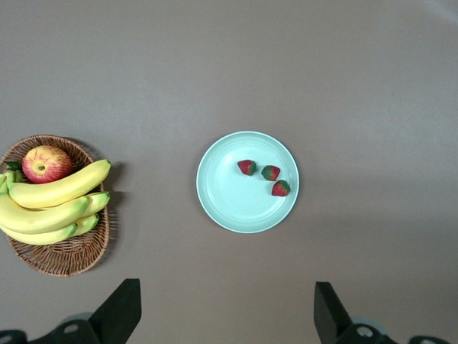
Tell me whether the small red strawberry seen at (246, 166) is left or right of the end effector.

Right.

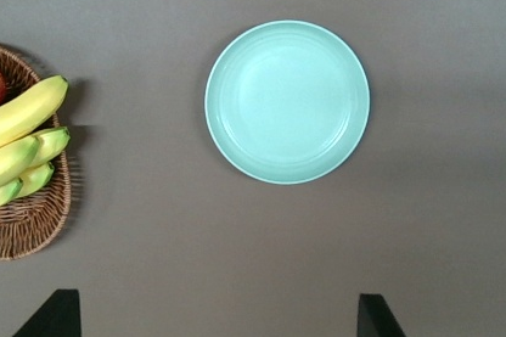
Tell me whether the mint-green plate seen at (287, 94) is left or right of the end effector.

Right.

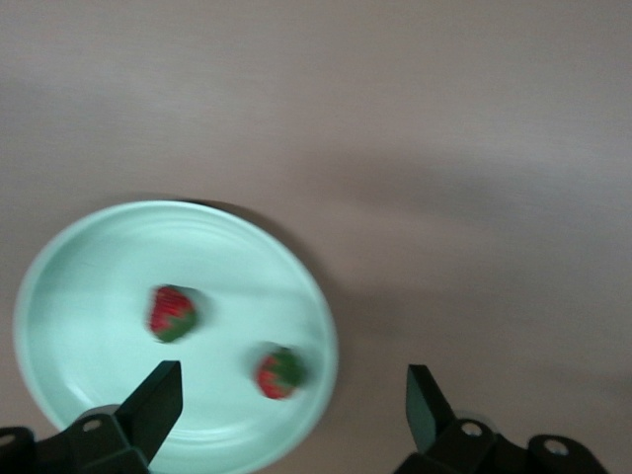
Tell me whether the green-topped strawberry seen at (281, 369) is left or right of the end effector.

Left.

